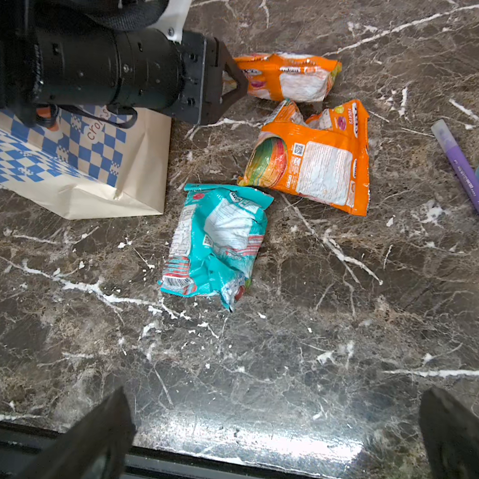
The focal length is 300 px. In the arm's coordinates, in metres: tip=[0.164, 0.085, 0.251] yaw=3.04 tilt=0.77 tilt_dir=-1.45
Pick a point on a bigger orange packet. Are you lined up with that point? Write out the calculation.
Bigger orange packet: at (313, 165)
Spot straight below the gripper: (323, 352)
Offset right in the image ≈ -0.003 m
Offset up in the image ≈ 0.187 m
Image right, in the arm's axes = (cos(yaw), sin(yaw)) = (cos(3.04), sin(3.04)) = (-0.995, 0.101)
Image up, in the arm's axes = (-sin(yaw), cos(yaw)) = (-0.101, -0.995)
Move = offset right · image right + offset up · image up = -0.003 · (-0.995, 0.101) + 0.187 · (-0.101, -0.995) = (-0.016, -0.186) m
Goal = tip + move = (0.164, 0.085) + (-0.016, -0.186) = (0.148, -0.101) m
Distance to move = √((-0.016)² + (-0.186)²) = 0.187 m
Lined up (within 0.02 m)? 0.187 ≥ 0.02, so no
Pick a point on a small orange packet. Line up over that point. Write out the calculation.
Small orange packet: at (286, 81)
Spot straight below the gripper: (323, 352)
Offset right in the image ≈ -0.033 m
Offset up in the image ≈ 0.287 m
Image right, in the arm's axes = (cos(yaw), sin(yaw)) = (cos(3.04), sin(3.04)) = (-0.995, 0.101)
Image up, in the arm's axes = (-sin(yaw), cos(yaw)) = (-0.101, -0.995)
Move = offset right · image right + offset up · image up = -0.033 · (-0.995, 0.101) + 0.287 · (-0.101, -0.995) = (0.004, -0.289) m
Goal = tip + move = (0.164, 0.085) + (0.004, -0.289) = (0.168, -0.204) m
Distance to move = √(0.004² + (-0.289)²) = 0.289 m
Lined up before the move (within 0.02 m)? 0.289 ≥ 0.02, so no
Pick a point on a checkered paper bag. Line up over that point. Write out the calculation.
Checkered paper bag: at (36, 156)
Spot straight below the gripper: (323, 352)
Offset right in the image ≈ -0.244 m
Offset up in the image ≈ 0.159 m
Image right, in the arm's axes = (cos(yaw), sin(yaw)) = (cos(3.04), sin(3.04)) = (-0.995, 0.101)
Image up, in the arm's axes = (-sin(yaw), cos(yaw)) = (-0.101, -0.995)
Move = offset right · image right + offset up · image up = -0.244 · (-0.995, 0.101) + 0.159 · (-0.101, -0.995) = (0.227, -0.183) m
Goal = tip + move = (0.164, 0.085) + (0.227, -0.183) = (0.391, -0.098) m
Distance to move = √(0.227² + (-0.183)²) = 0.292 m
Lined up before the move (within 0.02 m)? 0.292 ≥ 0.02, so no
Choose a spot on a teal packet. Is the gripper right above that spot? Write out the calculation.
Teal packet: at (217, 244)
Spot straight below the gripper: (323, 352)
Offset right in the image ≈ -0.112 m
Offset up in the image ≈ 0.106 m
Image right, in the arm's axes = (cos(yaw), sin(yaw)) = (cos(3.04), sin(3.04)) = (-0.995, 0.101)
Image up, in the arm's axes = (-sin(yaw), cos(yaw)) = (-0.101, -0.995)
Move = offset right · image right + offset up · image up = -0.112 · (-0.995, 0.101) + 0.106 · (-0.101, -0.995) = (0.101, -0.117) m
Goal = tip + move = (0.164, 0.085) + (0.101, -0.117) = (0.265, -0.032) m
Distance to move = √(0.101² + (-0.117)²) = 0.155 m
Lined up (within 0.02 m)? 0.155 ≥ 0.02, so no
